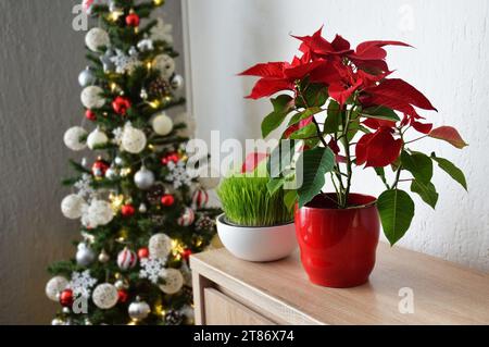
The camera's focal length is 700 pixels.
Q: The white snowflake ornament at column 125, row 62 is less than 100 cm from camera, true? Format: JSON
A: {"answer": false}
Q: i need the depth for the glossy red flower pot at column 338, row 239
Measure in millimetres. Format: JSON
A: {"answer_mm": 1133}
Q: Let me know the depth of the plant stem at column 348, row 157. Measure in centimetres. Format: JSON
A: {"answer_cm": 113.0}
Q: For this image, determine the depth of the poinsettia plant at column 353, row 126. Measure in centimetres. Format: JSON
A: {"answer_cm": 117.0}
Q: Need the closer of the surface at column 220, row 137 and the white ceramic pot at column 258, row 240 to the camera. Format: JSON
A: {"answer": "white ceramic pot at column 258, row 240"}
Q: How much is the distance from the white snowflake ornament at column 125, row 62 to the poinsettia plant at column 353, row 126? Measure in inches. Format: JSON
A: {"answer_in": 34.0}
